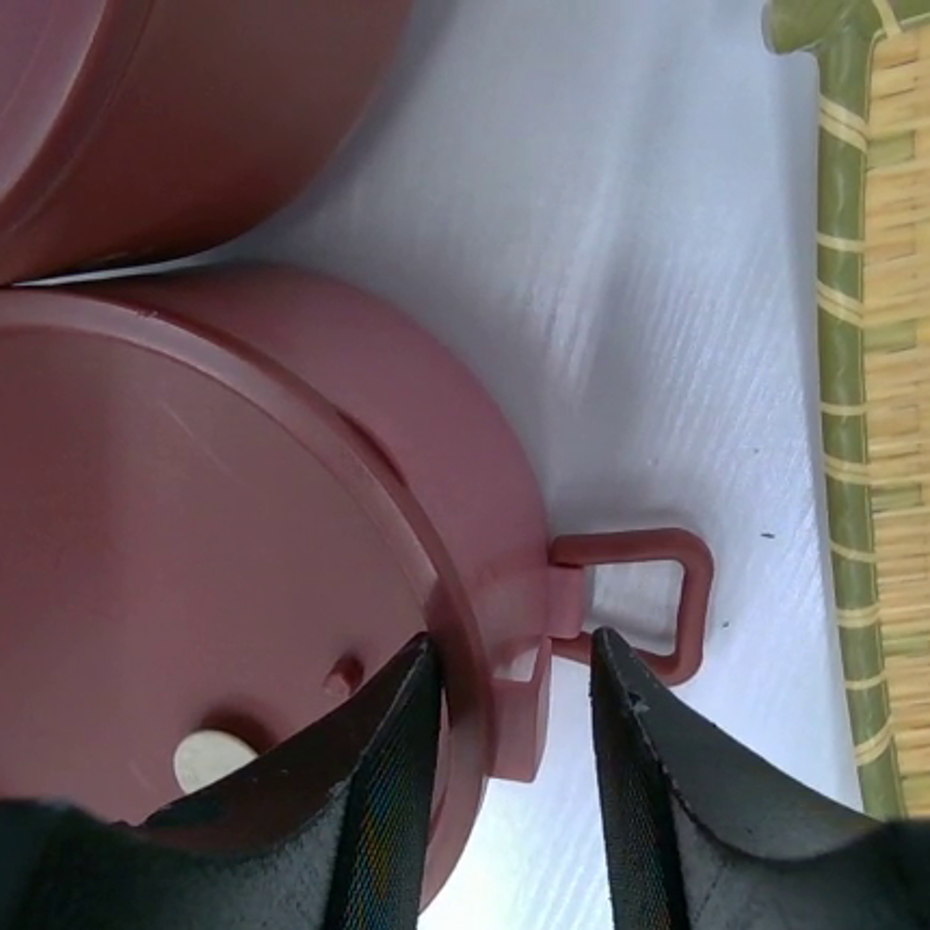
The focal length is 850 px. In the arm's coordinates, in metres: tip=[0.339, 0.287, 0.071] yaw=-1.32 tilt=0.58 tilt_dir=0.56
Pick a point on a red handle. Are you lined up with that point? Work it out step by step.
Red handle: at (636, 546)
Going straight down, the gripper lands at: (548, 565)
Offset right in the picture ≈ 0.019 m
Offset up in the picture ≈ 0.000 m
Picture right, in the arm's axes = (cos(yaw), sin(yaw)) = (cos(-1.32), sin(-1.32)) = (0.248, -0.969)
Picture up, in the arm's axes = (-sin(yaw), cos(yaw)) = (0.969, 0.248)
Move = offset right × picture right + offset up × picture up = 0.019 × (0.248, -0.969) + 0.000 × (0.969, 0.248) = (0.005, -0.018) m
Target = tip + move = (0.339, 0.287) + (0.005, -0.018) = (0.344, 0.269) m
Length of the move = √(0.005² + (-0.018)²) = 0.019 m
Lined up (within 0.02 m)? 0.019 < 0.02, so yes
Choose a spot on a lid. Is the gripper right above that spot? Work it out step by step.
Lid: at (133, 546)
Going straight down, the gripper lands at: (548, 565)
Offset right in the picture ≈ -0.076 m
Offset up in the picture ≈ 0.009 m
Picture right, in the arm's axes = (cos(yaw), sin(yaw)) = (cos(-1.32), sin(-1.32)) = (0.248, -0.969)
Picture up, in the arm's axes = (-sin(yaw), cos(yaw)) = (0.969, 0.248)
Move = offset right × picture right + offset up × picture up = -0.076 × (0.248, -0.969) + 0.009 × (0.969, 0.248) = (-0.010, 0.076) m
Target = tip + move = (0.339, 0.287) + (-0.010, 0.076) = (0.329, 0.363) m
Length of the move = √((-0.010)² + 0.076²) = 0.077 m
Lined up (within 0.02 m)? 0.077 ≥ 0.02, so no
